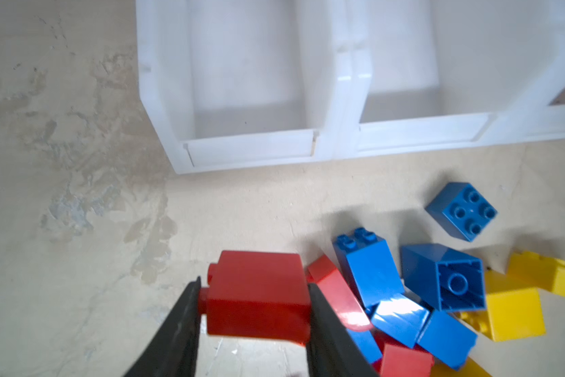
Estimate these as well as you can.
To fit around the red lego seen at (x=254, y=302), the fingers should spread 4 centimetres.
